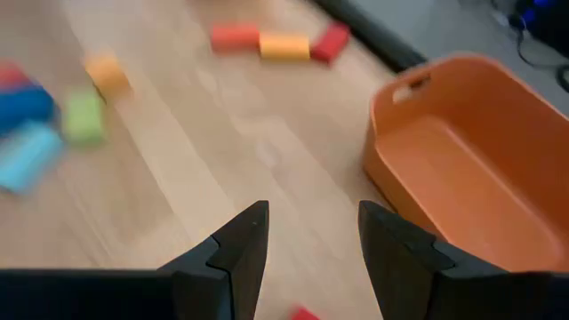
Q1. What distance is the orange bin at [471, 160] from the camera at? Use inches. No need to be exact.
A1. 12 inches

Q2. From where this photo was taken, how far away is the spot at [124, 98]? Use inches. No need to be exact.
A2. 12 inches

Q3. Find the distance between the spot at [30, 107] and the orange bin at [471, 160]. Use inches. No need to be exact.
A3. 17 inches

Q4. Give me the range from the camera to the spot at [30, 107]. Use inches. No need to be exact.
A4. 11 inches

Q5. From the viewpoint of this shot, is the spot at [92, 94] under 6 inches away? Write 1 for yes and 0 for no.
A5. 0

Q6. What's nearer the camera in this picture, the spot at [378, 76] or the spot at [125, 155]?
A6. the spot at [125, 155]

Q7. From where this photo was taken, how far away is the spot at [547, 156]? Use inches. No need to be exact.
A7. 10 inches

